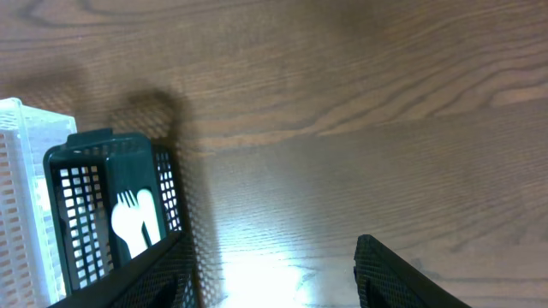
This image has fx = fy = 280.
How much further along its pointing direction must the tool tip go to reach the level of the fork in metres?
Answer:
0.24 meters
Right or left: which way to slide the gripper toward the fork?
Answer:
left
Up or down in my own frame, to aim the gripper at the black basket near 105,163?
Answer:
down
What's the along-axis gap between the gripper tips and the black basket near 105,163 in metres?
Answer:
0.27 meters
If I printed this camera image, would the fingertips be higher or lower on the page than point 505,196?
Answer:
lower
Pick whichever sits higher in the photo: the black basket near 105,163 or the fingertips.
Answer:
the black basket near 105,163
